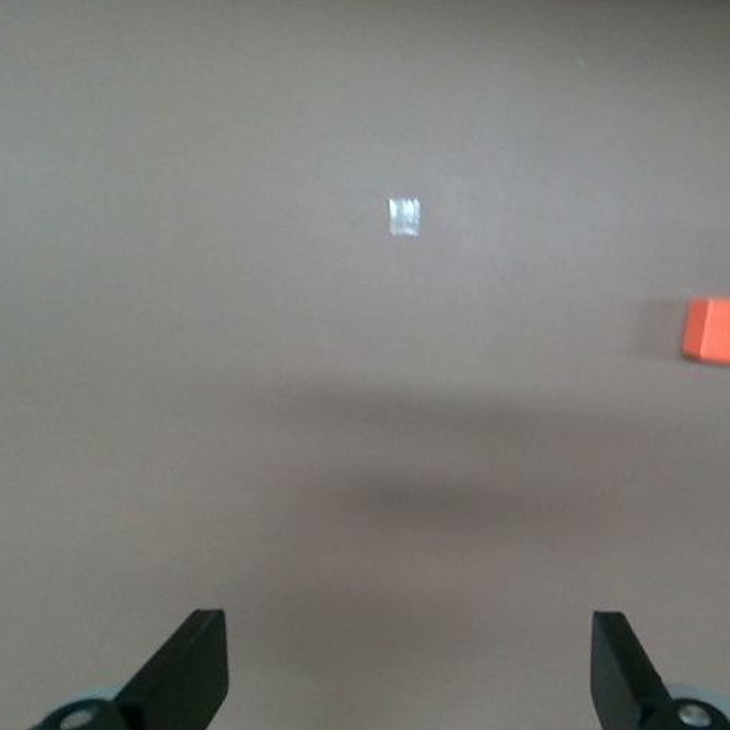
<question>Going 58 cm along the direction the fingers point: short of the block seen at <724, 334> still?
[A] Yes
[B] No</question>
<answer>[B] No</answer>
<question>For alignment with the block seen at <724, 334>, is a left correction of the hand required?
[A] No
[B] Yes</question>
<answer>[A] No</answer>
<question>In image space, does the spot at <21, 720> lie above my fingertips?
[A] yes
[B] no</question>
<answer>[B] no</answer>
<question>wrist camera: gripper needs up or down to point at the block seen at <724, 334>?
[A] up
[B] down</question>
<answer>[A] up</answer>
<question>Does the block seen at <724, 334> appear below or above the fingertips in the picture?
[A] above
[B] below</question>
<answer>[A] above</answer>
